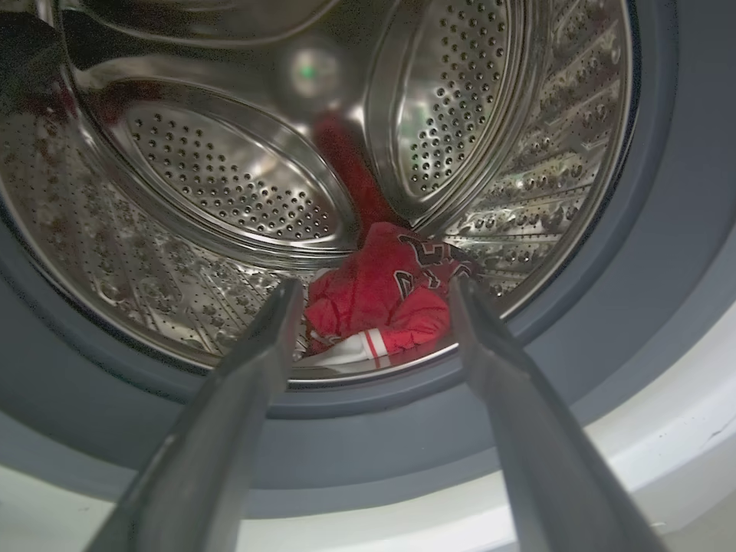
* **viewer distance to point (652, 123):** 16.3 centimeters
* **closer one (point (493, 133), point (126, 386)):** Point (126, 386)
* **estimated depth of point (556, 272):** 24.4 centimeters
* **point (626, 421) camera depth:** 23.0 centimeters
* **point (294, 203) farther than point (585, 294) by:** 31.9 centimeters
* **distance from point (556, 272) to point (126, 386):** 26.7 centimeters
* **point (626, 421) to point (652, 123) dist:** 17.8 centimeters
